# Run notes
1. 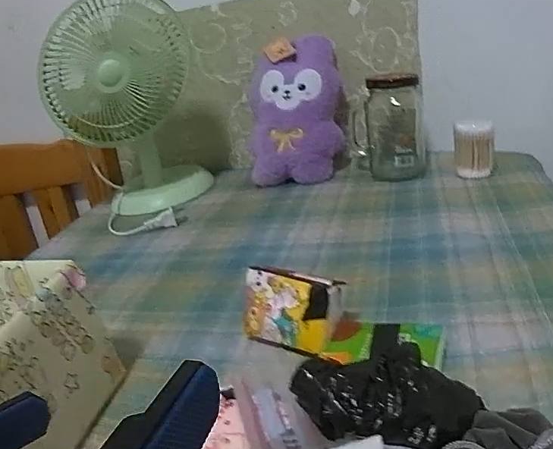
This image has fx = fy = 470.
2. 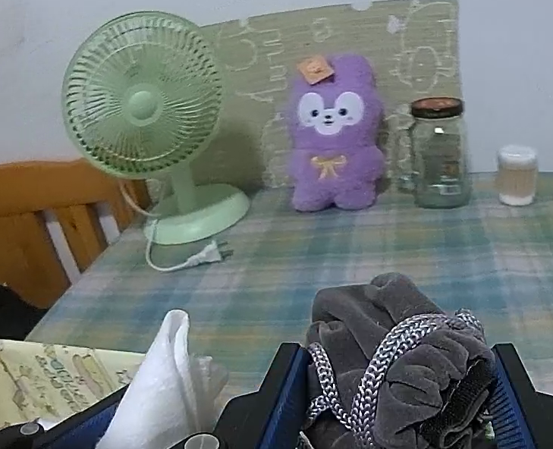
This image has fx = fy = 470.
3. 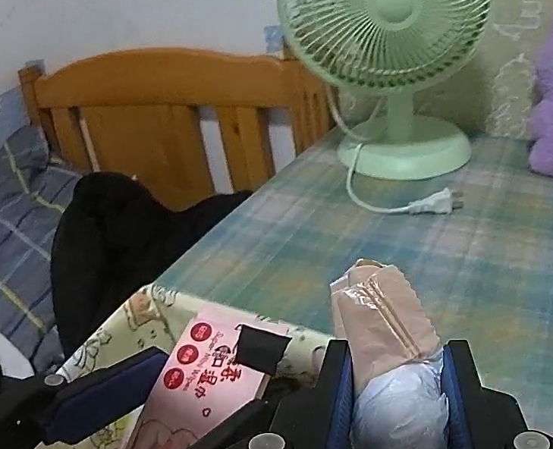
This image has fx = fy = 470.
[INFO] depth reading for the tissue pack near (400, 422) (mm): 96
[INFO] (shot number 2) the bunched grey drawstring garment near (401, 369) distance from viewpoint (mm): 98
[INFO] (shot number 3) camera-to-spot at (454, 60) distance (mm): 436
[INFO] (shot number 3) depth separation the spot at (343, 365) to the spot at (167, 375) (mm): 58
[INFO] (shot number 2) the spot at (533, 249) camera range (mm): 467
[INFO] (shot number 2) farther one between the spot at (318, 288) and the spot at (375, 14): spot at (375, 14)
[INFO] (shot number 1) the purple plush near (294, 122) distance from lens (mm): 642
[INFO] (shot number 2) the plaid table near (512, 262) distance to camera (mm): 457
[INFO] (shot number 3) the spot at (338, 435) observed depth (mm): 86
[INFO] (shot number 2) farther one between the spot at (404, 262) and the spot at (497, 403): spot at (404, 262)
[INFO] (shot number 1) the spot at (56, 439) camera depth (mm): 250
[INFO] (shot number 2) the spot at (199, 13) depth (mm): 685
